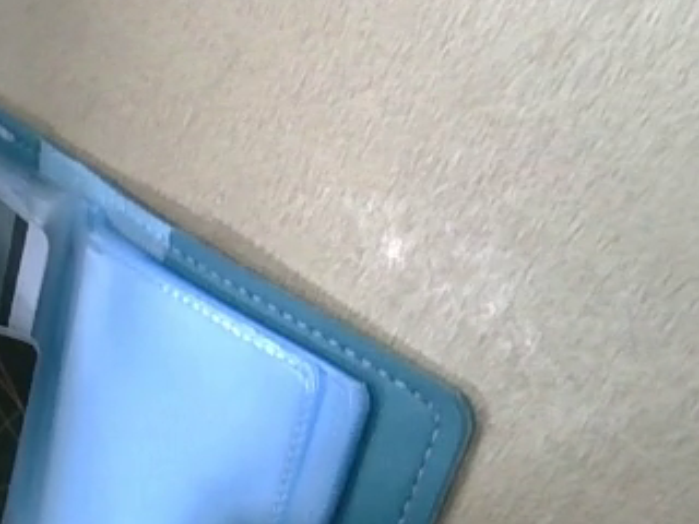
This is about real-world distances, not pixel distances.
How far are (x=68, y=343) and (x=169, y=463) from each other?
0.032m

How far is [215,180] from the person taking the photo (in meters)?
0.154

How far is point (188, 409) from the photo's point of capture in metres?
0.151

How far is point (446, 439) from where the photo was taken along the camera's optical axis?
128mm

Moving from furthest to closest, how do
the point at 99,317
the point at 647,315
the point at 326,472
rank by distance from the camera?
1. the point at 99,317
2. the point at 326,472
3. the point at 647,315

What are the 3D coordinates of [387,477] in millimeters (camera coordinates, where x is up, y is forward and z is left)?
(-30, 132, -5)

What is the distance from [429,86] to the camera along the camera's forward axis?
128 mm

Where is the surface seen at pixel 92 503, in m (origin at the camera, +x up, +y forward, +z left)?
(-0.045, 0.169, 0.048)

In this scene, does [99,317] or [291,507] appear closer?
[291,507]

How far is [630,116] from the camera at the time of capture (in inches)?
4.44

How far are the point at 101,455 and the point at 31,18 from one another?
3.38 inches

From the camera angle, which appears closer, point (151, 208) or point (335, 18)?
point (335, 18)

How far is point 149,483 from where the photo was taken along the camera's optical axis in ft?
0.518

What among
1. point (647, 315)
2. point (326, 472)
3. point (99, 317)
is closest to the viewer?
point (647, 315)

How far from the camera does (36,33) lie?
0.181 meters

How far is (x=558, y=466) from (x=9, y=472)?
113mm

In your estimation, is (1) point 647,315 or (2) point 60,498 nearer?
(1) point 647,315

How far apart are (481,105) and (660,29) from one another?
0.073 feet

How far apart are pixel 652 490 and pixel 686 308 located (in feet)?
0.071

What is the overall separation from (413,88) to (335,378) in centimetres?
4.0

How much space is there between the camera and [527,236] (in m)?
0.121

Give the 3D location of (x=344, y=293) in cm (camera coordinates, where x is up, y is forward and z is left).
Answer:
(-0.5, 14.0, 0.1)

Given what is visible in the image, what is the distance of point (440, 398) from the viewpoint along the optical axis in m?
0.128
